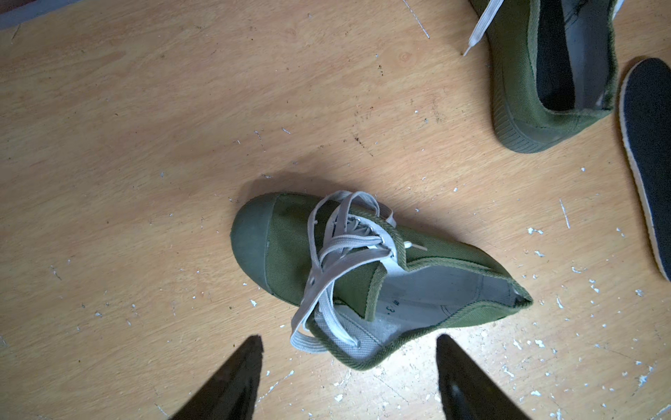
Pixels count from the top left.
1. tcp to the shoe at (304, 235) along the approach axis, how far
107 millimetres
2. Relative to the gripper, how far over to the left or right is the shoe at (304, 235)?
Left 32 millimetres
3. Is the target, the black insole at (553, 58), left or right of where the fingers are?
Right
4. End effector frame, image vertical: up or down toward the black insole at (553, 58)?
Up
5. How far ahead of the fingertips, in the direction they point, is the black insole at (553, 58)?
208 millimetres
